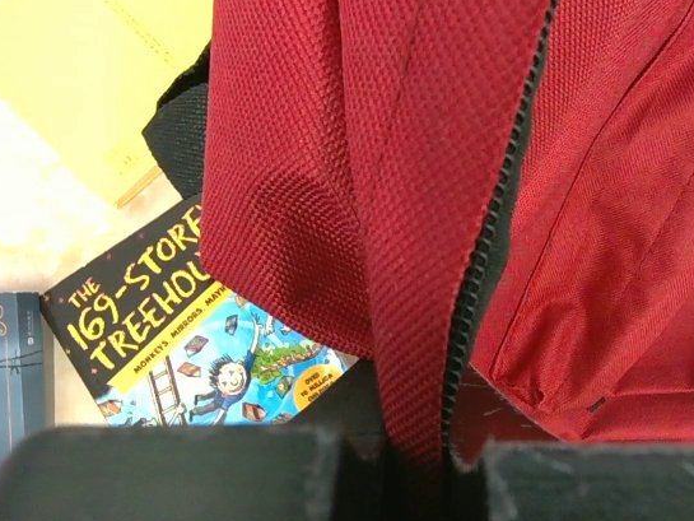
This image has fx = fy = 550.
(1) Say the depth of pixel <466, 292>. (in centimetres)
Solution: 7.6
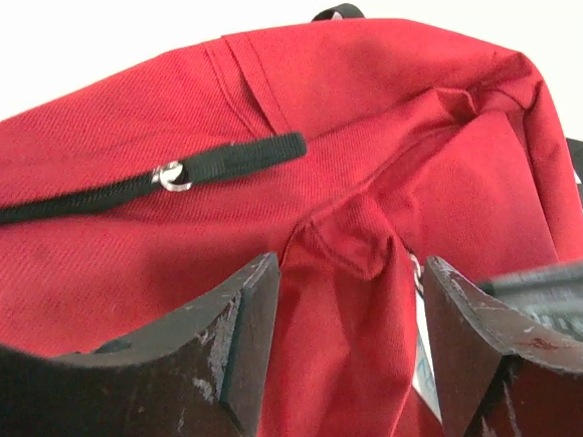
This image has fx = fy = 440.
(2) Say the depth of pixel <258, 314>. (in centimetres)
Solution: 12.1
